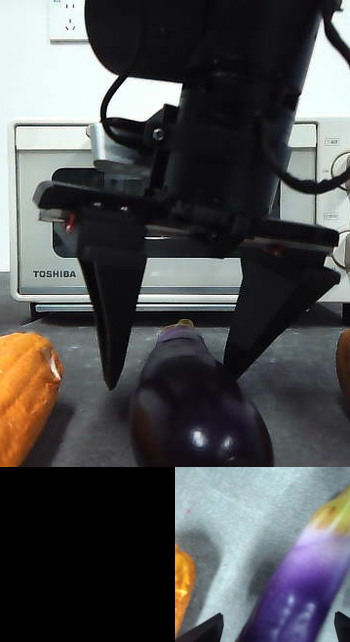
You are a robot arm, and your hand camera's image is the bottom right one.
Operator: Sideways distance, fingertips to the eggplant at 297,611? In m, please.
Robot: right 0.009 m
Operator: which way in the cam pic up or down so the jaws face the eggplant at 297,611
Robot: up
